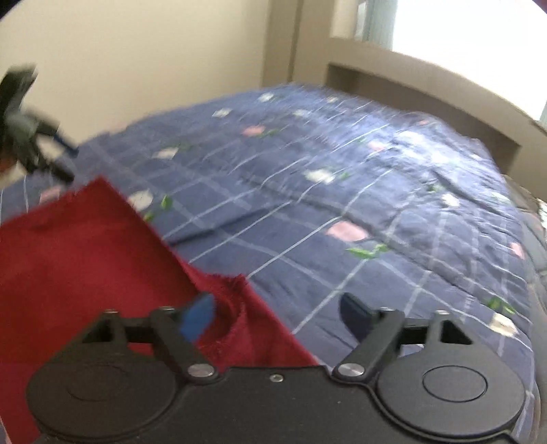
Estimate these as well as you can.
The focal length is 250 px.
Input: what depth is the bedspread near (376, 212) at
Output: 34.1 centimetres
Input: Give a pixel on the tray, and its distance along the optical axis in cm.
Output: tray not found
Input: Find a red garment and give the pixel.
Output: (79, 256)
